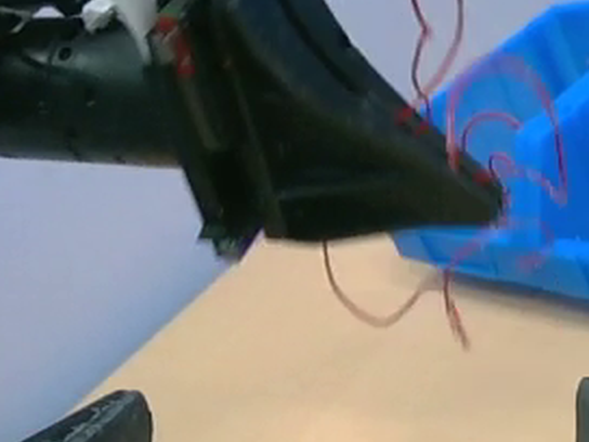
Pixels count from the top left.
From the camera's point of view, is the surface at [377, 425] or the surface at [169, 193] farther away? Reply in plain English. The surface at [169, 193] lies farther out.
Can you tell me whether the surface at [494, 57] or the surface at [44, 412] is closer to the camera? Reply in plain English. It looks like the surface at [494, 57] is nearer.
Which is nearer to us in this shot, the surface at [477, 40] or the surface at [308, 371]? Reply in plain English. The surface at [308, 371], it seems.
Please tell me the depth of the surface at [48, 102] as seen from the camera. (Unit: centimeters) Reply in plain English. It's 32.7 cm away.
Quick check: how far is the surface at [44, 412] from the surface at [477, 40] (centimeters)? Reply in plain English. Roughly 56.6 cm in a straight line.
What distance is there between the surface at [308, 371] and the surface at [48, 102] (centimeters)? Reply in plain English. Looks like 35.1 cm.
